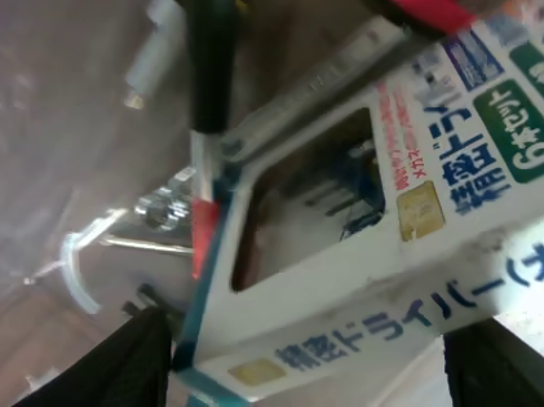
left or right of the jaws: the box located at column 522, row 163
right
